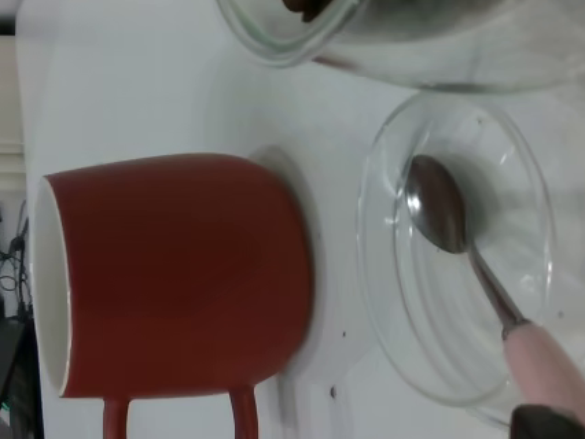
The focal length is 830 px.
Q: Depth-wise, the spot at pixel column 221, row 336 or the spot at pixel column 492, row 211: which comes first?
A: the spot at pixel column 492, row 211
Q: Can you tell me whether the spot at pixel column 138, row 81 or the spot at pixel column 390, row 372 is closer to the camera?
A: the spot at pixel column 390, row 372
Q: Can you tell how far the spot at pixel column 441, row 227 is from the camera? Roughly is fine. Spell it out.
A: two hundred fifteen millimetres
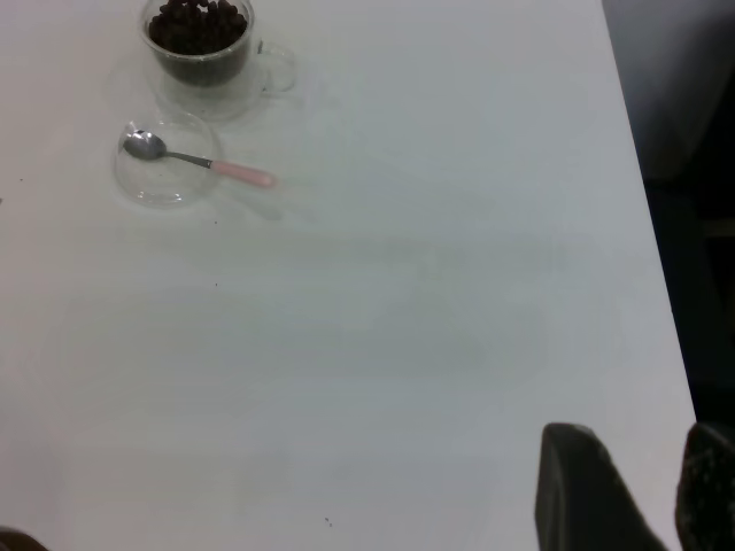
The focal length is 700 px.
Q: Depth-wise, the spot at pixel column 244, row 188 or the spot at pixel column 667, row 183: which comes first?
A: the spot at pixel column 244, row 188
Q: Can you tell me whether the spot at pixel column 619, row 522 or the spot at pixel column 134, row 299 is closer to the camera?
A: the spot at pixel column 619, row 522
Q: Can you tell how far the spot at pixel column 664, row 229 is from the camera? Roughly is fine. Spell it out.
A: nine hundred sixty-seven millimetres
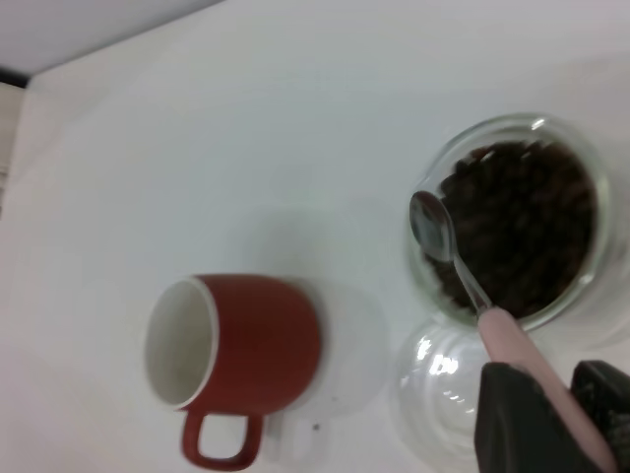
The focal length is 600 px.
Q: Depth-wise, the spot at pixel column 179, row 119 or the spot at pixel column 47, row 245: which comes first?
A: the spot at pixel column 179, row 119
Q: Can you tell me whether the spot at pixel column 479, row 281 or the spot at pixel column 281, row 389 is closer to the camera?
A: the spot at pixel column 479, row 281
Q: Can you tell how far the spot at pixel column 384, row 149 is from the camera? Roughly is fine. Spell it out.
A: three hundred eighty-four millimetres
